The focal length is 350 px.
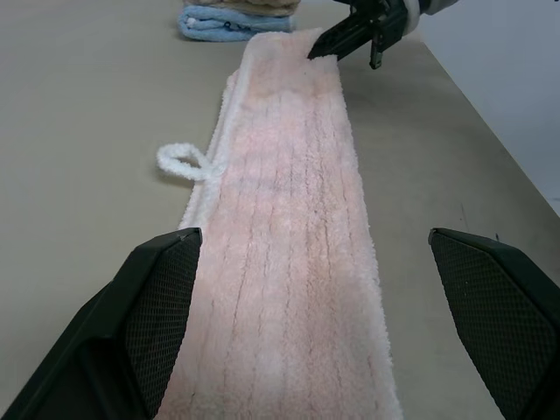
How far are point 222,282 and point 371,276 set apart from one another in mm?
70

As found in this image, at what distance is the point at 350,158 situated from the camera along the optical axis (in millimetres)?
237

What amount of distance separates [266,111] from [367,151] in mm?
88

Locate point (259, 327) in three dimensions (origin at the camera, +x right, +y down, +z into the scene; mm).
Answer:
(-8, 48, 143)

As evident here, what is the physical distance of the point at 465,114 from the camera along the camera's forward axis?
12.92 inches

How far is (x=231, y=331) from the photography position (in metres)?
0.141

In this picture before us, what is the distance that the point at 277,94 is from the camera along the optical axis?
0.991ft

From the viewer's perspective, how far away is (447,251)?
0.094 meters

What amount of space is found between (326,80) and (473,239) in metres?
0.266

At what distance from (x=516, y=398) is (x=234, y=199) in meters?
0.162

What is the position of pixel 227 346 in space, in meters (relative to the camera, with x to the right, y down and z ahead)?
(-0.021, 0.053, 0.136)

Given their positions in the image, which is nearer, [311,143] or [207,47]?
[311,143]

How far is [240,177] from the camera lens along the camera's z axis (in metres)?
0.219

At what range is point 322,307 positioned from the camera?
0.500 ft

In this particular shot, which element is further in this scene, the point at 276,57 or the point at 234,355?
the point at 276,57

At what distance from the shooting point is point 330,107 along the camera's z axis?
0.939ft

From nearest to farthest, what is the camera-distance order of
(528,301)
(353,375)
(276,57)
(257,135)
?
(528,301) < (353,375) < (257,135) < (276,57)
